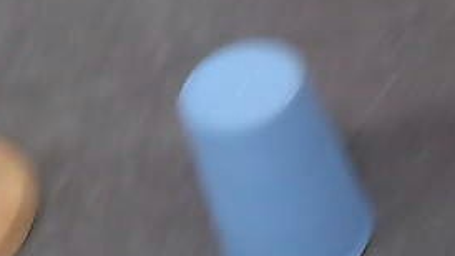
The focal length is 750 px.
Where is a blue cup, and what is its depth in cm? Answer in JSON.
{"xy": [291, 218], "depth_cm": 34.5}
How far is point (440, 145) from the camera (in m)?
0.420
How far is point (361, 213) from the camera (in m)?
0.381
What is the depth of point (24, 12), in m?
0.642
